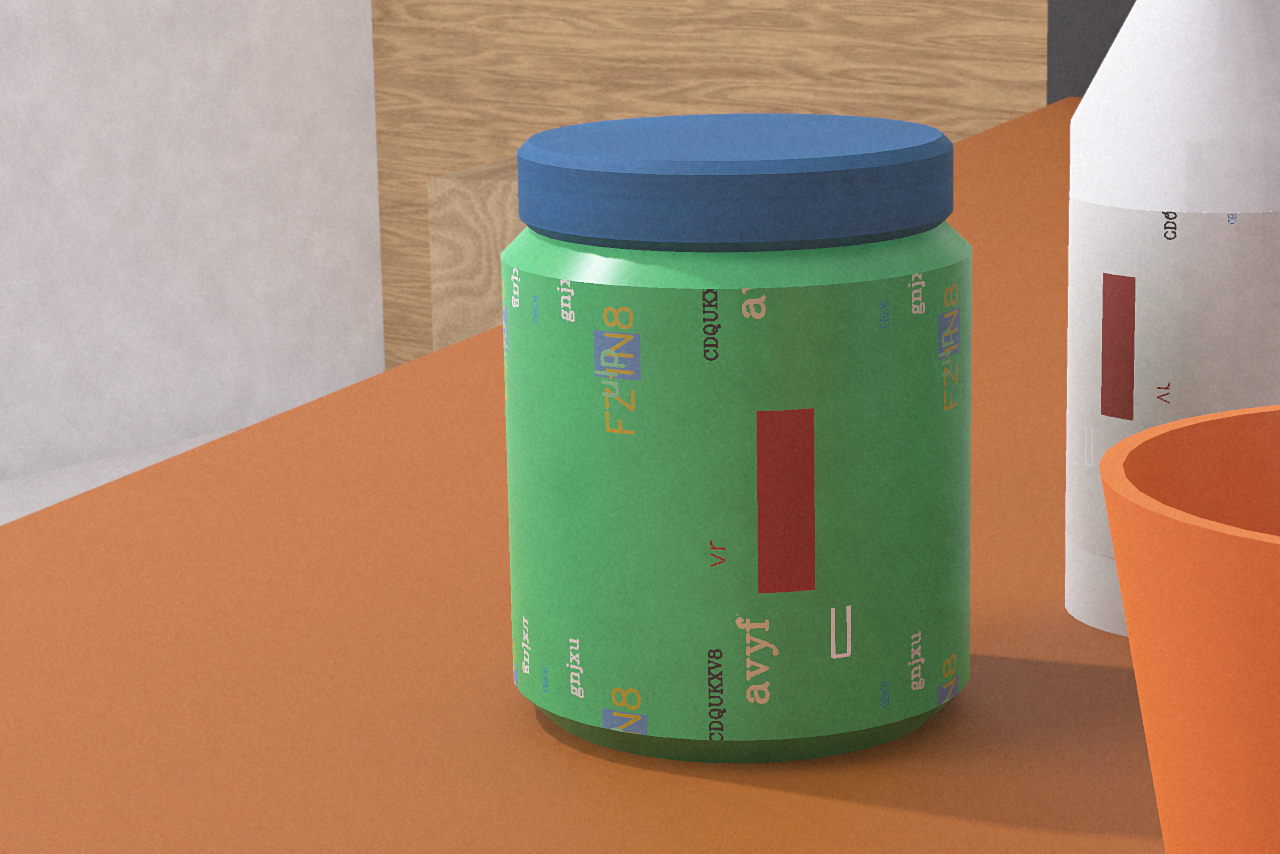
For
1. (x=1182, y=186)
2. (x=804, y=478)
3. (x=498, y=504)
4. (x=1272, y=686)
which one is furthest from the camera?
(x=498, y=504)

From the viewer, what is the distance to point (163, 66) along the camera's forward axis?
14.347 ft

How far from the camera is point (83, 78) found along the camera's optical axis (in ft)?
13.990

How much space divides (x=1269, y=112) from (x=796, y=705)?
147 mm

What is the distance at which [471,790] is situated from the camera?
482 millimetres

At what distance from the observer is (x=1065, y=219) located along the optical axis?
1.109 meters

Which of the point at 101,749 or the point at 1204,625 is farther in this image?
the point at 101,749

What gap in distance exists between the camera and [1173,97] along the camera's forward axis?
1.772 ft

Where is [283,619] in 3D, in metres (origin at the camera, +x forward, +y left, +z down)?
(0.586, 0.071, 0.039)

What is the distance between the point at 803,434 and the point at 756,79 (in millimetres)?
3739

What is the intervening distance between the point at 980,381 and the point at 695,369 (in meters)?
0.345

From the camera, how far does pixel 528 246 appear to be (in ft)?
1.631

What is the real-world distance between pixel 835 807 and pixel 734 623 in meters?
0.035

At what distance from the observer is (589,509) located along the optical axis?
0.487m

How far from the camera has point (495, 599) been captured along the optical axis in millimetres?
597

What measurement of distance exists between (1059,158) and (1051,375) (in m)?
0.494

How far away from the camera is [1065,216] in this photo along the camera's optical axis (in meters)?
1.117

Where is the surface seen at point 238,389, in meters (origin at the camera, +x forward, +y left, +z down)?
(4.566, 0.628, -0.059)

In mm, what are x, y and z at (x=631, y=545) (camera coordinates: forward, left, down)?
(484, 1, 20)

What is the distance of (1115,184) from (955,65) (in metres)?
3.445

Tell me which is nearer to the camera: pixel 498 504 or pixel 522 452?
pixel 522 452

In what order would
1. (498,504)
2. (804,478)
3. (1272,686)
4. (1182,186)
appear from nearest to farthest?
(1272,686) → (804,478) → (1182,186) → (498,504)

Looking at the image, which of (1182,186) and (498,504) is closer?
(1182,186)
